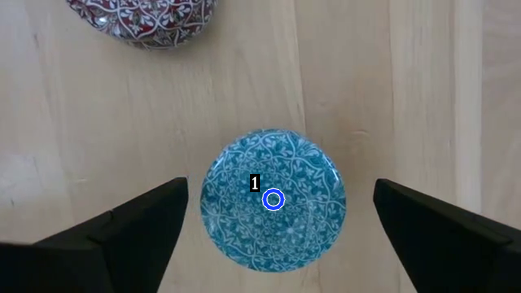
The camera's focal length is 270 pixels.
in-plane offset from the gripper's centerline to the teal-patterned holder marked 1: Left by 0.5cm, down by 0.1cm
